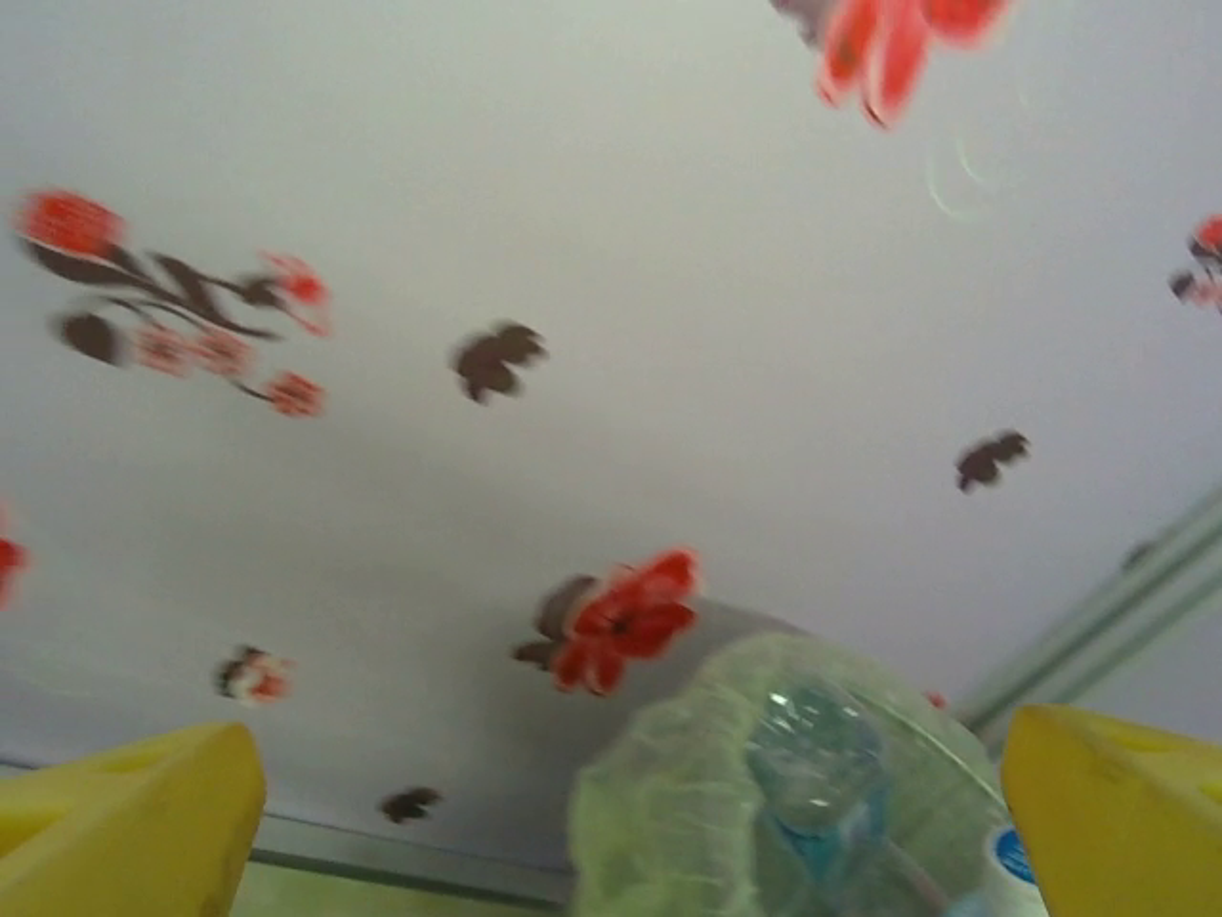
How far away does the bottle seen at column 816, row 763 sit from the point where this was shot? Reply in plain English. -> The camera is separated from the bottle seen at column 816, row 763 by 0.305 m.
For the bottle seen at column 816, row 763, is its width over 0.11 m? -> nope
